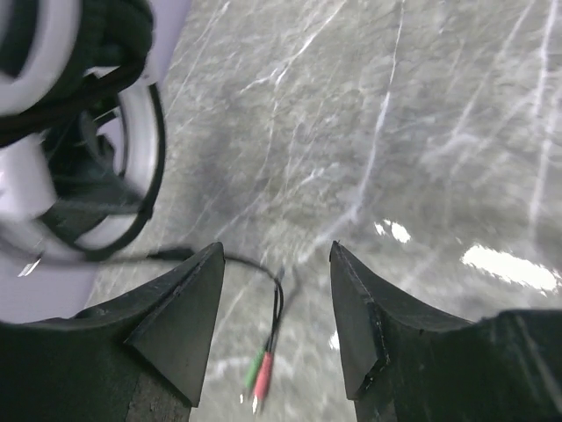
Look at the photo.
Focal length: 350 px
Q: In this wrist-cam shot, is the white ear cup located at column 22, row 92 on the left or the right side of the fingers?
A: Left, as far as I can tell.
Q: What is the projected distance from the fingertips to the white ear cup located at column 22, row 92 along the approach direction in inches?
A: Something like 1.3 inches.
